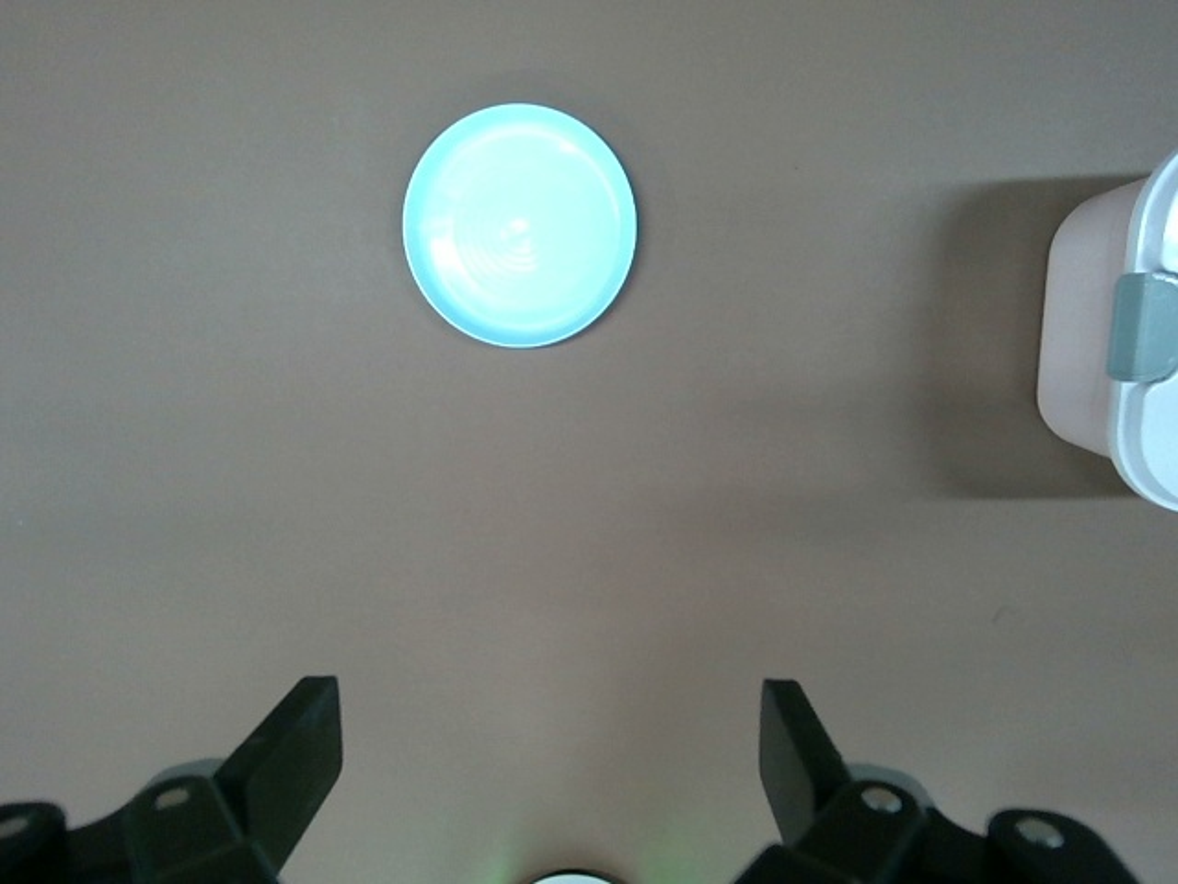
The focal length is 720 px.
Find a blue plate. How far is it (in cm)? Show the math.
Pixel: (521, 220)
Endpoints: (519, 105), (519, 347)
Size in the image = 347 − 105 = 242 px
True size ≈ 18.5 cm
Depth = focal length × true size ÷ size in the image = 720 × 18.5 ÷ 242 = 55.0 cm
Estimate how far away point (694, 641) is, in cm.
63.6
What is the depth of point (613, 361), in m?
0.593
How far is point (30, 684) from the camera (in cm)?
67.0
